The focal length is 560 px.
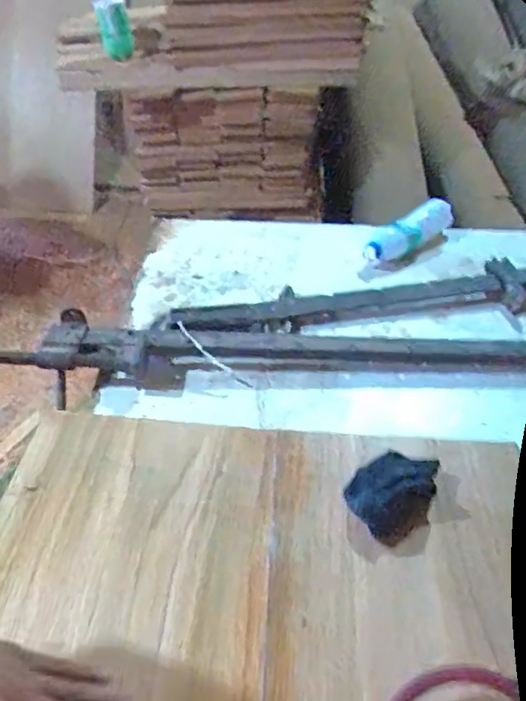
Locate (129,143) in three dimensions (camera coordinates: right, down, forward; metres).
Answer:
(-0.502, -0.777, 2.095)

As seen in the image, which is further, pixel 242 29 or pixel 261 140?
pixel 261 140

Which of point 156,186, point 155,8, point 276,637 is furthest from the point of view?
point 156,186

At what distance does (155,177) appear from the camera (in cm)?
211.8

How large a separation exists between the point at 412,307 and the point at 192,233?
44.2cm

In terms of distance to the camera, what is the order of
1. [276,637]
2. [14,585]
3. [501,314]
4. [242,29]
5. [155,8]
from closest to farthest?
[276,637] → [14,585] → [501,314] → [242,29] → [155,8]

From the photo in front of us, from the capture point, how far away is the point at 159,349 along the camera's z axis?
0.768 metres

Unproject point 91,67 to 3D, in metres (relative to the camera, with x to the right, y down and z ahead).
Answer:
(-0.564, -0.930, 1.830)

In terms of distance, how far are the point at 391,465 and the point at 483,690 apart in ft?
0.740

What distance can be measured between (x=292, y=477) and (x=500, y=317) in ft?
1.593

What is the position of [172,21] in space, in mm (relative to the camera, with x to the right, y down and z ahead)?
(-293, -1072, 1813)

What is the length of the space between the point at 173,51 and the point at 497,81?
4.092 feet

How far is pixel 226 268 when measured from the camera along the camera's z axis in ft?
3.231

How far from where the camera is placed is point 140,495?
60.6cm

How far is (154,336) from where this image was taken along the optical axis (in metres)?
0.772

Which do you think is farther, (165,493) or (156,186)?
(156,186)

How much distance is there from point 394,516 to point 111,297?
184.2cm

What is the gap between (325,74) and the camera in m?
1.831

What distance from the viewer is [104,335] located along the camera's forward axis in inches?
30.27

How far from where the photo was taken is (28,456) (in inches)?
24.48

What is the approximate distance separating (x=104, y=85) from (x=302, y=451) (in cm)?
175.9

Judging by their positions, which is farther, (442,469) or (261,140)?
(261,140)

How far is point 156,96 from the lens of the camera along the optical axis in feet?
5.998
